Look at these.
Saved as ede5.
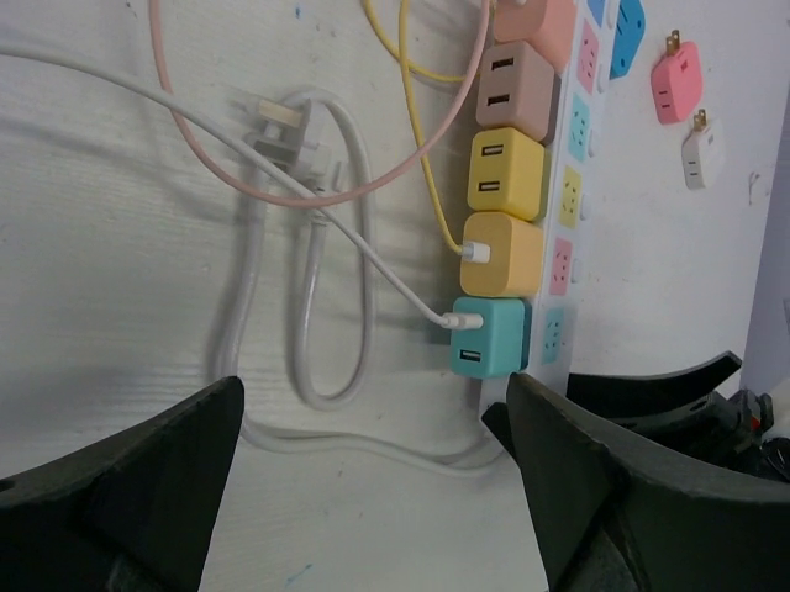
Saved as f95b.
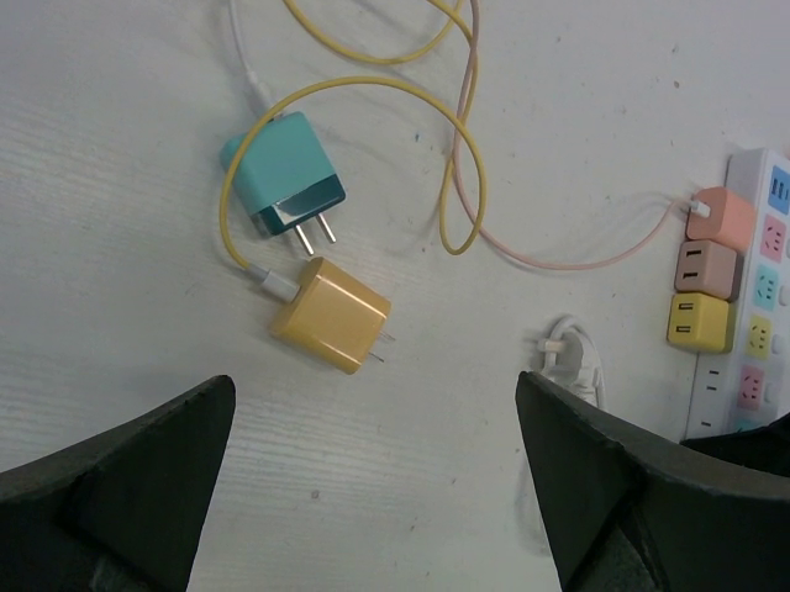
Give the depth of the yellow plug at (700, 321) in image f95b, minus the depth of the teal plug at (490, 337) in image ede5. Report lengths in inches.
4.6

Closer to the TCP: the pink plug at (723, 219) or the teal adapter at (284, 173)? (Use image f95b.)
teal adapter

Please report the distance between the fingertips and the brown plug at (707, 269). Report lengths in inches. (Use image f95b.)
12.7

